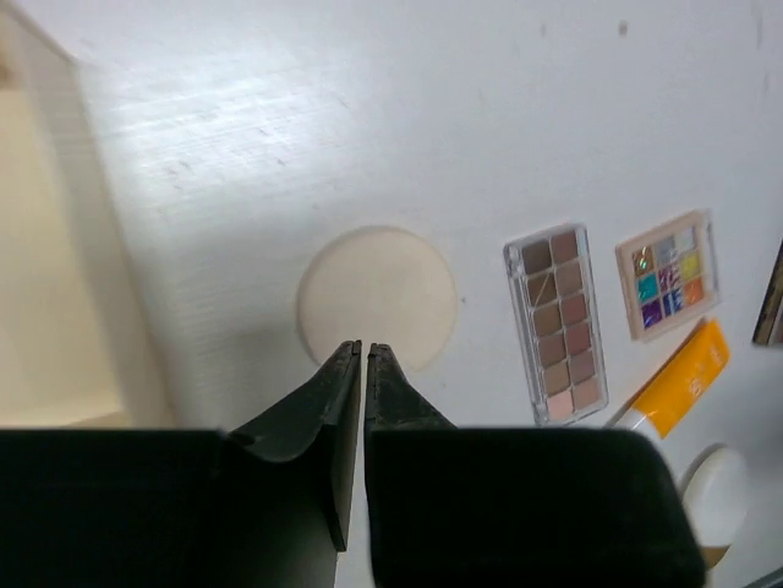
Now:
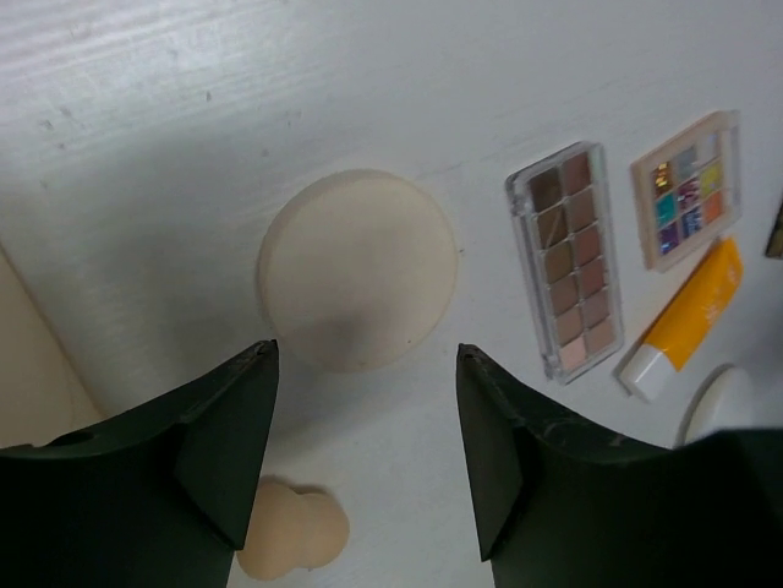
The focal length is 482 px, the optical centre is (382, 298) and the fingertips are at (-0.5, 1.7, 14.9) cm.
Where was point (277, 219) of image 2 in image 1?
[318, 255]
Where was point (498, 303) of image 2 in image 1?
[492, 348]
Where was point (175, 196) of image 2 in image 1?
[247, 230]
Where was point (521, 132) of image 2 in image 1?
[517, 210]
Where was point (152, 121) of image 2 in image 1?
[239, 176]
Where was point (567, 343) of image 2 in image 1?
[554, 394]
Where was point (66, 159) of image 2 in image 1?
[179, 196]
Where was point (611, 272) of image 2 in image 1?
[595, 336]
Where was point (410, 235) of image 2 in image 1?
[420, 281]
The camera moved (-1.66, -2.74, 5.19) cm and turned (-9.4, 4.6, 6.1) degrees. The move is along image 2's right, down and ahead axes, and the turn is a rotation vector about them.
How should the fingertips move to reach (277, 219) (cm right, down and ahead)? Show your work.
Match in image 1: (318, 255)
Lens distortion: small
Corrected for the turn = (318, 255) rotated by (9.4, -4.6, -6.1) degrees = (267, 182)
Parallax in y = 182 - 219 = -37 px
Pixels from centre = 182 - 298 = -116 px
Depth = (focal length × move down - pixels from centre × move ahead) / parallax = (482 × (-2.74) - (-116) × 5.19) / (-37) = (-1320.68 - (-602.04)) / (-37) = -718.64 / (-37) = 19.4 cm
Right of the camera = (x - centre x) × depth / focal length = (277 - 382) × 19.4 / 482 = -4.2 cm
Down from the camera = (y - centre y) × depth / focal length = (219 - 298) × 19.4 / 482 = -3.2 cm
Offset = (right, down, depth) - fingertips = (-4.2, -3.2, 19.4) - (-0.5, 1.7, 14.9) = (-3.7, -4.9, 4.5) cm
Between the fingers? no
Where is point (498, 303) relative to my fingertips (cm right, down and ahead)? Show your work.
Match in image 1: (492, 348)
Lens distortion: small
Corrected for the turn = (492, 348) rotated by (9.4, -4.6, -6.1) degrees = (452, 259)
Parallax in x = 452 - 498 = -46 px
Pixels from centre = 452 - 382 = 70 px
Depth = (focal length × move right - pixels from centre × move ahead) / parallax = (482 × (-1.66) - 70 × 5.19) / (-46) = (-800.12 - 363.3) / (-46) = -1163.42 / (-46) = 25.3 cm
Right of the camera = (x - centre x) × depth / focal length = (498 - 382) × 25.3 / 482 = 6.1 cm
Down from the camera = (y - centre y) × depth / focal length = (303 - 298) × 25.3 / 482 = 0.3 cm
Offset = (right, down, depth) - fingertips = (6.1, 0.3, 25.3) - (-0.5, 1.7, 14.9) = (6.6, -1.4, 10.4) cm
Between the fingers? no
